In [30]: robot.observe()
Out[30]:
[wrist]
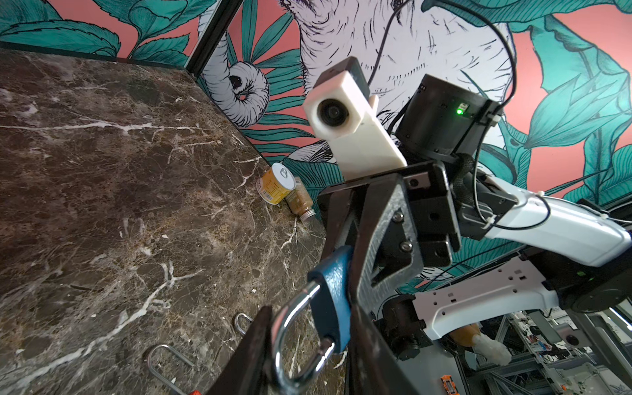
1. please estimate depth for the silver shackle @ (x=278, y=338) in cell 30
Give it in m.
0.076 m.
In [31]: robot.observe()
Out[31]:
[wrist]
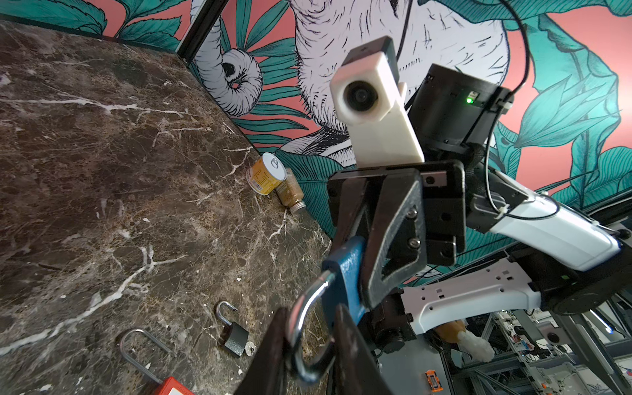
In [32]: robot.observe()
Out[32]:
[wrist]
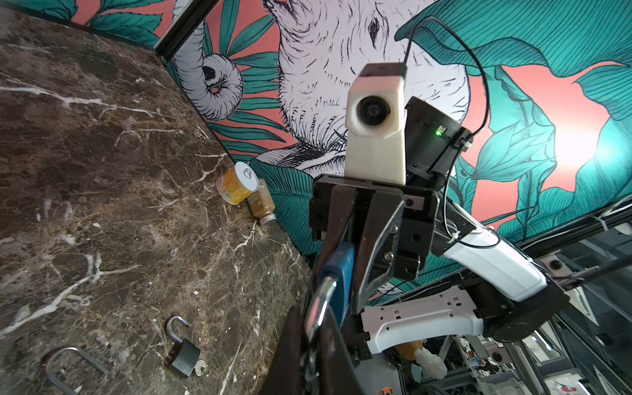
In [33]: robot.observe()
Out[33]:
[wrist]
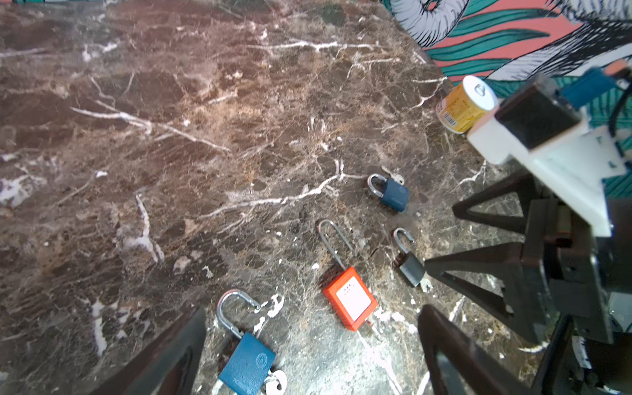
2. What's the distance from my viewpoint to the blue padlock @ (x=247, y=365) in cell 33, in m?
It's roughly 0.189 m from the lens.
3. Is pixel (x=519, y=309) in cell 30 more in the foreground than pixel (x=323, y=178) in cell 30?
Yes.
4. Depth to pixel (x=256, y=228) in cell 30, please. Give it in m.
That's 0.460 m.
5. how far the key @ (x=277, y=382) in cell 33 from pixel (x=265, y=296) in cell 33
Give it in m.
Best guess: 0.067 m.
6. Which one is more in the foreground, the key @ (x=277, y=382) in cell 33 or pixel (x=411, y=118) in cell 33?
The key @ (x=277, y=382) in cell 33 sits closer.
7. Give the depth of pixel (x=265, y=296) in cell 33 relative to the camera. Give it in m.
The camera is 0.227 m from pixel (x=265, y=296) in cell 33.
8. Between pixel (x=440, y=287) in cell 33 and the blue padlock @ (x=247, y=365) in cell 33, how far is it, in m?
Somewhere around 0.247 m.
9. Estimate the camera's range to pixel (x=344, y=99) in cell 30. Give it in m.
The camera is 0.135 m from pixel (x=344, y=99) in cell 30.
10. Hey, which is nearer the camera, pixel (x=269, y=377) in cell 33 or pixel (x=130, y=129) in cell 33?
Pretty sure it's pixel (x=269, y=377) in cell 33.
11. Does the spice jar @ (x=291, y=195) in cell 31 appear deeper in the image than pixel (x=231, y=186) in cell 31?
Yes.
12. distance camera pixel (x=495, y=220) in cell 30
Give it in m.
It's 0.240 m away.
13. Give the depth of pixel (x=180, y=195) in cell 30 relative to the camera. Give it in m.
It's 0.375 m away.
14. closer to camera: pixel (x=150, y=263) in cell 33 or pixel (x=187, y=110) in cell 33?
Pixel (x=150, y=263) in cell 33, I think.
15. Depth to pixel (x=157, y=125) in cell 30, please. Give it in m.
Looks like 0.423 m.
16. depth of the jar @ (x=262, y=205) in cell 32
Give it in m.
I'd estimate 0.555 m.
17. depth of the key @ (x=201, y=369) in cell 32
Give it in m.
Depth: 0.300 m.
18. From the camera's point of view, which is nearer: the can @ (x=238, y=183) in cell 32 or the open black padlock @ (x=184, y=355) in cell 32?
The open black padlock is the nearer one.
